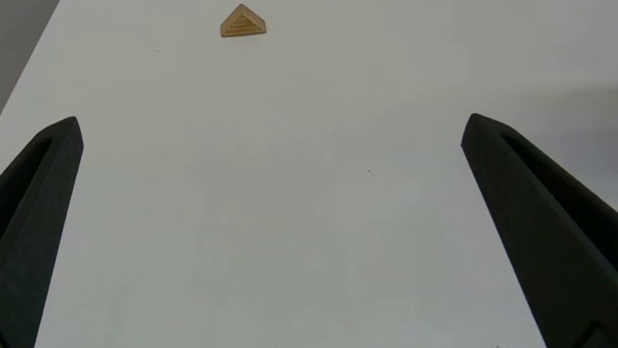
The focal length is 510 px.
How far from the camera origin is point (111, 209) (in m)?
0.36

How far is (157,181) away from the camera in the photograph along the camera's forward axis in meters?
0.38

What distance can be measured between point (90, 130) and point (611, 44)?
48.4 centimetres

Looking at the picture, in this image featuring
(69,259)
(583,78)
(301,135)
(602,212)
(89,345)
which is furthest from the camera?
(583,78)

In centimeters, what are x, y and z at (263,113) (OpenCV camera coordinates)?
(-4.1, -5.2, 43.7)

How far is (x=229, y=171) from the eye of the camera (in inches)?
15.39

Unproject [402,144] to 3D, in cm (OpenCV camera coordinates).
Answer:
(7.2, -2.4, 41.1)

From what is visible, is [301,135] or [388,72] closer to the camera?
[301,135]

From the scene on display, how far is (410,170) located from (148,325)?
8.50 inches

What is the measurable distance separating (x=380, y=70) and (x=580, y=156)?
0.17m

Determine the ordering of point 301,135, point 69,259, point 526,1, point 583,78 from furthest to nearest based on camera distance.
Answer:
1. point 526,1
2. point 583,78
3. point 301,135
4. point 69,259

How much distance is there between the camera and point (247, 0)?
571mm

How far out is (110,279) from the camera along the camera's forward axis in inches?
12.74

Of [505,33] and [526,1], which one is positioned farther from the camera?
[526,1]

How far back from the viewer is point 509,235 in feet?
0.36

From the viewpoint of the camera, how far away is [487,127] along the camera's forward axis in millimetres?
120

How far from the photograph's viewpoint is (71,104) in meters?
0.45

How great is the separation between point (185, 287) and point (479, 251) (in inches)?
7.49

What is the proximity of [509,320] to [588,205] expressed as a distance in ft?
0.79

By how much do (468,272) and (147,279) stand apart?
20.4 centimetres

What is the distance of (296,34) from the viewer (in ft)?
1.71

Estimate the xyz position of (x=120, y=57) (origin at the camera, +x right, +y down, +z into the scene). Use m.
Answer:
(-0.193, -0.119, 0.495)

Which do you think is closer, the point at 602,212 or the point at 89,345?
the point at 602,212
